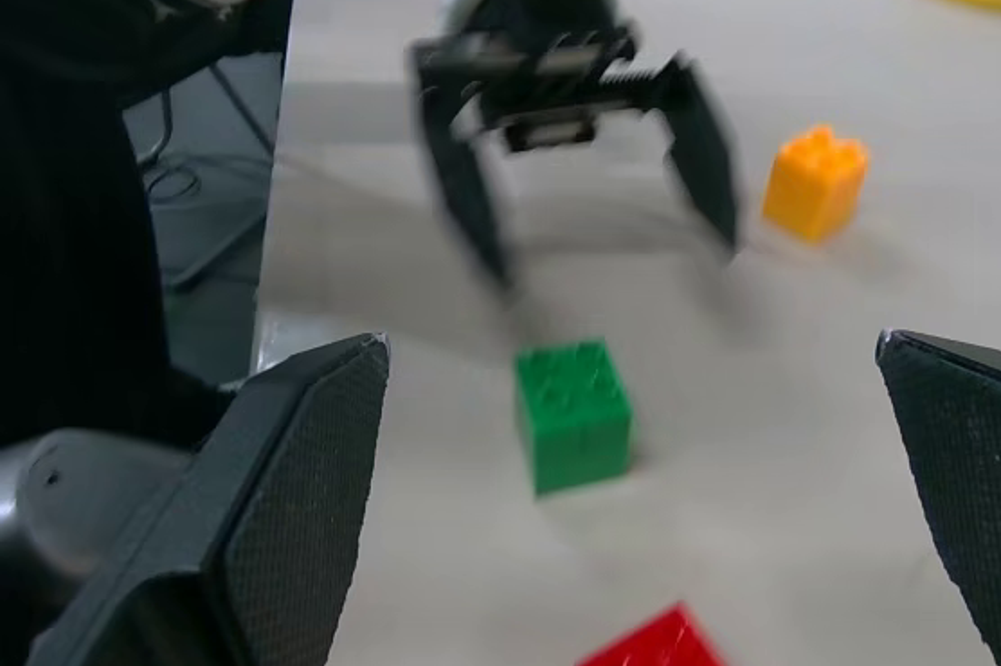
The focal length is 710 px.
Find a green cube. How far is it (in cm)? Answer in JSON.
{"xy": [573, 418], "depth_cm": 20.6}
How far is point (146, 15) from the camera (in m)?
0.29
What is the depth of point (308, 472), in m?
0.07
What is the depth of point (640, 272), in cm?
29.8
